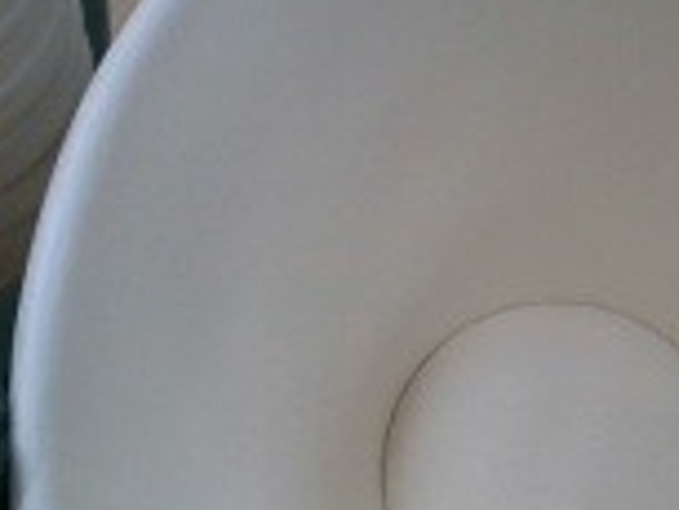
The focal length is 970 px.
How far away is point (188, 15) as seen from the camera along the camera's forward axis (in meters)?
0.073

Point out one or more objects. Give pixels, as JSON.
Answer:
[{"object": "cup", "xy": [556, 476]}]

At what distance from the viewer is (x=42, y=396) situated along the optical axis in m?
0.069

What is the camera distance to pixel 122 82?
0.071 meters

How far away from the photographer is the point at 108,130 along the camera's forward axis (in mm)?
72
